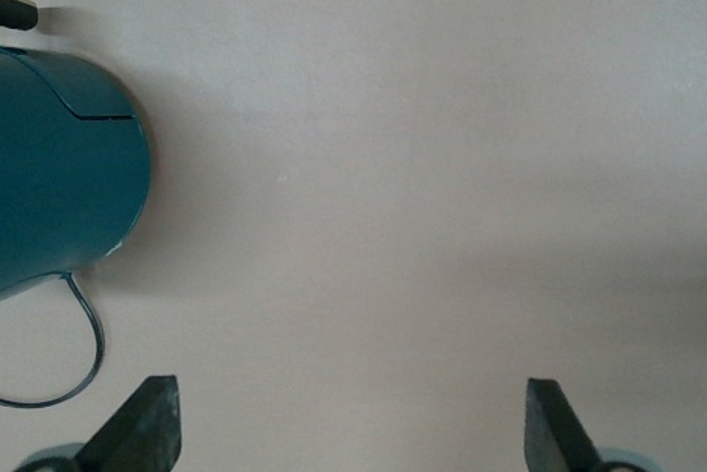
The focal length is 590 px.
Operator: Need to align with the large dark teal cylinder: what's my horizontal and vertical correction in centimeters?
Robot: left 25.5 and up 6.1
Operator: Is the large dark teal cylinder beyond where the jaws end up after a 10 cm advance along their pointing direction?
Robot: Yep.
